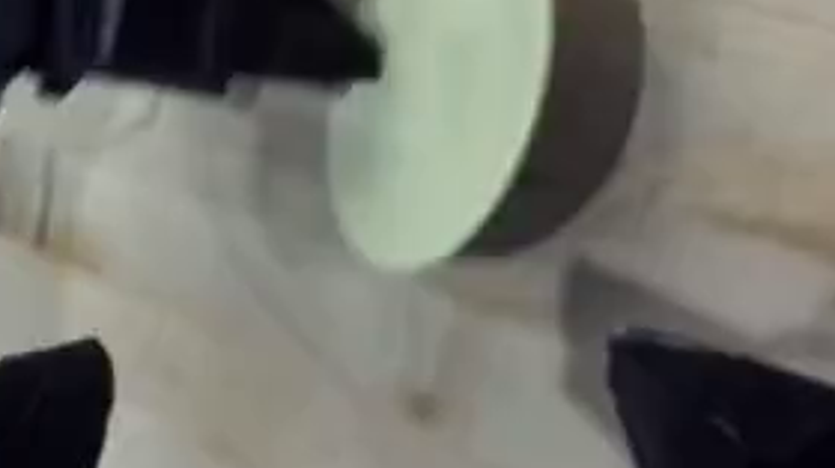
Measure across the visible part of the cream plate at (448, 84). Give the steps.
Real span ≈ 8.2 cm
Edge pixels: (384, 65), (627, 137)
Span in pixels = sqrt((627 - 384)^2 + (137 - 65)^2) = 253 px
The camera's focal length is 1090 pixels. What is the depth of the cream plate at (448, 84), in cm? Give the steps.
Depth = focal length * real span / span in pixels = 1090 * 8.2 / 253 = 35.3 cm
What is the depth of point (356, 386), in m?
0.39
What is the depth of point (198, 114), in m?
0.42
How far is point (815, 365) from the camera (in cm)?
30.3
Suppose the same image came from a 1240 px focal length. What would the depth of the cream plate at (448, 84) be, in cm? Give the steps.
Depth = focal length * real span / span in pixels = 1240 * 8.2 / 253 = 40.2 cm
